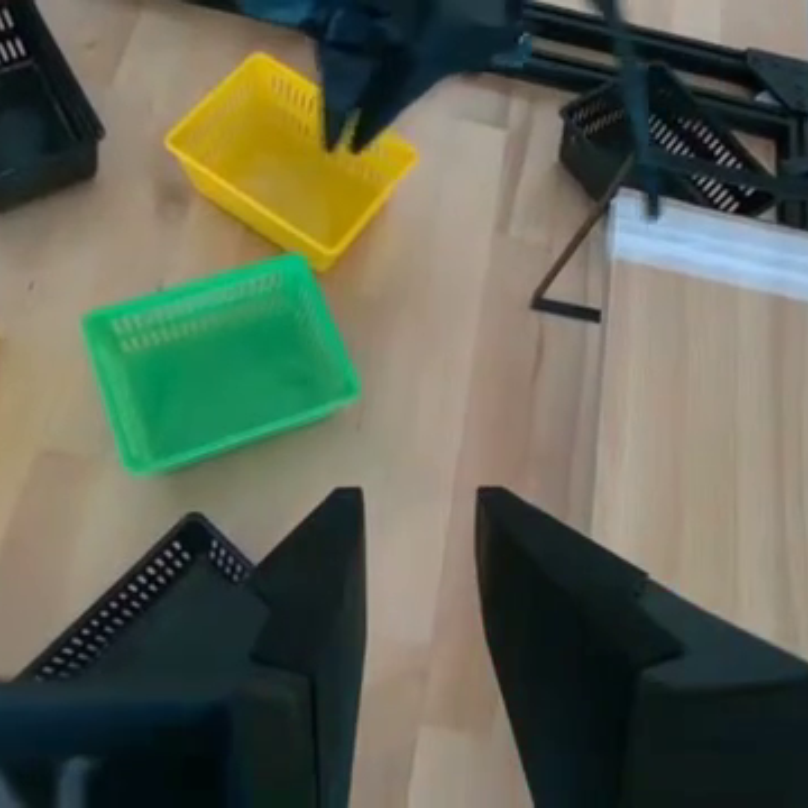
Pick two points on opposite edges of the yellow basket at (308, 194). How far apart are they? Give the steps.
Actual size ≈ 15.4 cm
Edge pixels: (203, 101), (373, 214)
Size in pixels = √((373 - 203)² + (214 - 101)²) = 204 px
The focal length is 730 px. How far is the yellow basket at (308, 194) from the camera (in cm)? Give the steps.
Distance from the camera = focal length · actual size / size in pixels = 730 · 15.4 / 204 = 55.1 cm
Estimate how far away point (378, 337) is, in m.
0.545
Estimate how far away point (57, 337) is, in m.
0.524
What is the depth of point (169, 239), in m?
0.560
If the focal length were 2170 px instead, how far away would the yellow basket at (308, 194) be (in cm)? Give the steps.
Distance from the camera = focal length · actual size / size in pixels = 2170 · 15.4 / 204 = 163.8 cm
